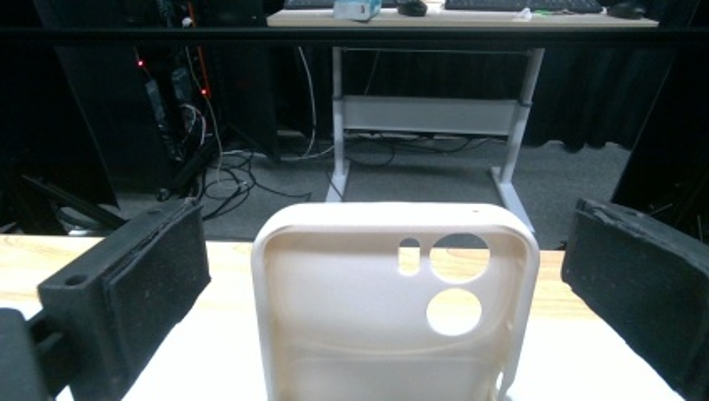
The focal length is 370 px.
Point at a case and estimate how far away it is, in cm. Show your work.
Position in the image: (385, 329)
Edge pixels: (256, 301), (530, 301)
Size in pixels = 530 − 256 = 274 px
True size ≈ 8.2 cm
Depth = focal length × true size / size in pixels = 370 × 8.2 / 274 = 11.1 cm
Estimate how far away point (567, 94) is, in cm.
183.8
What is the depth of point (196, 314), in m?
0.278
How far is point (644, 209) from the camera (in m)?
1.073
